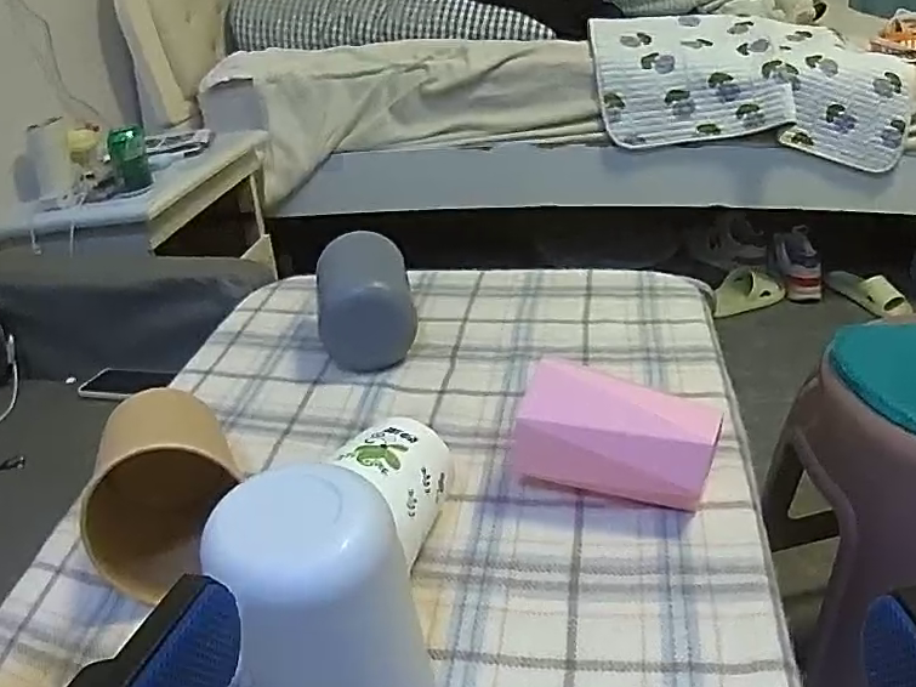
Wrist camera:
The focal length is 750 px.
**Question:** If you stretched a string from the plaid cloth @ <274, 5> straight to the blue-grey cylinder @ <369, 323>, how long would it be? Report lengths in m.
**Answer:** 1.486

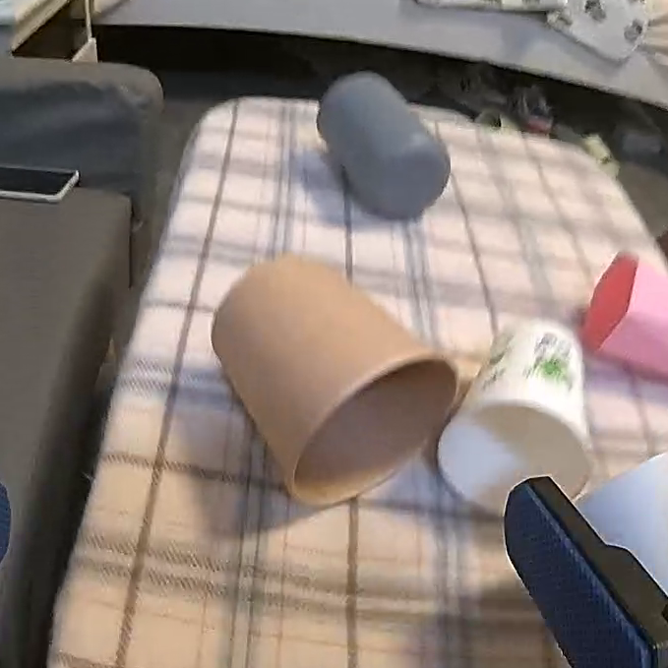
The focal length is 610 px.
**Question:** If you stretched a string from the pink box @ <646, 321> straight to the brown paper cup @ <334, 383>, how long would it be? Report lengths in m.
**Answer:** 0.214

